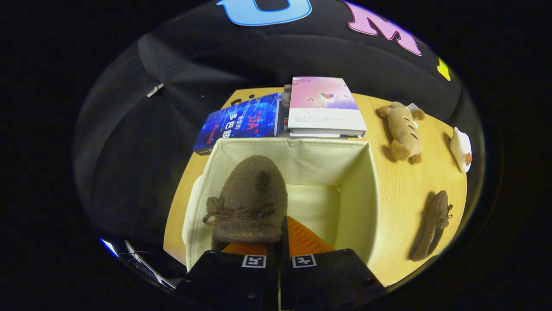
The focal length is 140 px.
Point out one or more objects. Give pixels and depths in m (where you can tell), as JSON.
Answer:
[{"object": "brown shoe", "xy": [249, 198], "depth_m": 0.128}, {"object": "open storage box", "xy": [358, 181], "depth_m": 0.171}, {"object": "small white toy", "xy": [461, 149]}, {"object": "blue book", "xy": [242, 122], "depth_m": 0.350}, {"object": "pink book", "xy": [324, 105], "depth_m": 0.275}, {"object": "brown plush toy", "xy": [403, 129]}]

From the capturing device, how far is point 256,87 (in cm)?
59.4

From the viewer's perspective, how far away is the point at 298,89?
325mm

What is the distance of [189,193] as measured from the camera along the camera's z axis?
0.374 m

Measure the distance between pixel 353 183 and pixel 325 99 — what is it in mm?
220

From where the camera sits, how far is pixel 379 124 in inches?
13.41

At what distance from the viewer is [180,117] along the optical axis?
64.7 centimetres

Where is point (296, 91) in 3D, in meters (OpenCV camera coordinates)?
(0.042, -0.205, 0.322)

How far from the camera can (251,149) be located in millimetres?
195

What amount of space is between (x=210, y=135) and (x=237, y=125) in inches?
4.38

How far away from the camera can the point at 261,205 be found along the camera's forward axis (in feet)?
0.407

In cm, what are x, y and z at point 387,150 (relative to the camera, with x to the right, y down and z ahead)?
(28.6, -3.1, 29.6)

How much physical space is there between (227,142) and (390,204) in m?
0.353

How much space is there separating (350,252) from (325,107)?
0.953 ft

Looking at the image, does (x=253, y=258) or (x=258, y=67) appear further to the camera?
(x=258, y=67)

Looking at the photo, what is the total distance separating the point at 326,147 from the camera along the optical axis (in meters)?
0.166

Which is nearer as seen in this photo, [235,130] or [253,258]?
[253,258]

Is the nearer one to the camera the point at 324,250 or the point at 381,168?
the point at 324,250
